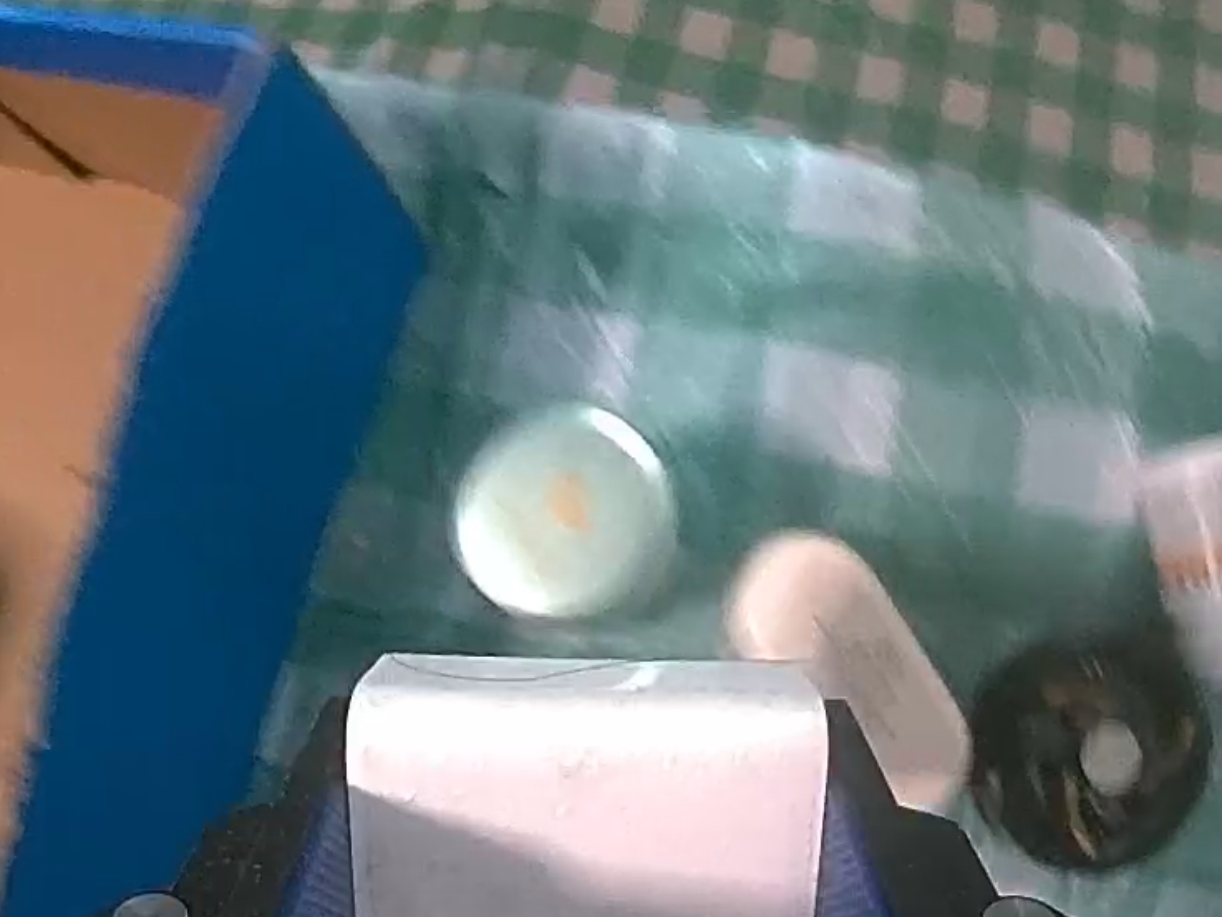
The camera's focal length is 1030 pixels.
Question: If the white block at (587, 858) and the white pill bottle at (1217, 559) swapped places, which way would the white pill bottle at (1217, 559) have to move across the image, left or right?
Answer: Left

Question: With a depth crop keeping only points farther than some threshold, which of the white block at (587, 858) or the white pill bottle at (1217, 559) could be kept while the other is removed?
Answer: The white pill bottle

